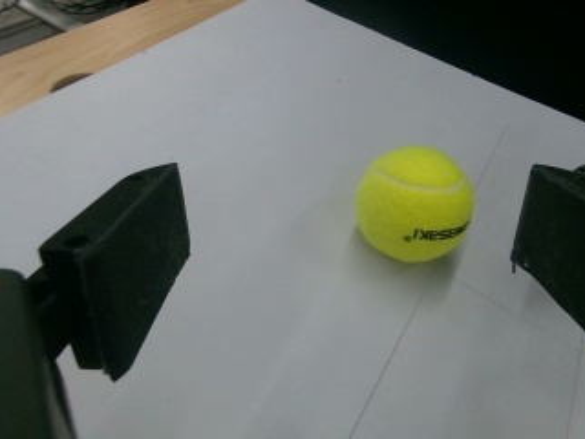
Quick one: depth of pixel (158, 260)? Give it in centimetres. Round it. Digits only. 9
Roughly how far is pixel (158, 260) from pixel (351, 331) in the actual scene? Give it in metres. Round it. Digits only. 0.15
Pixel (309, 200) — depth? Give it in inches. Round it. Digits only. 11
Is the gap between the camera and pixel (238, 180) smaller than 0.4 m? yes
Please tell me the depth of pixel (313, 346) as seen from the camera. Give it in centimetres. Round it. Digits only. 20
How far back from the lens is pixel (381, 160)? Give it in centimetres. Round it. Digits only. 22
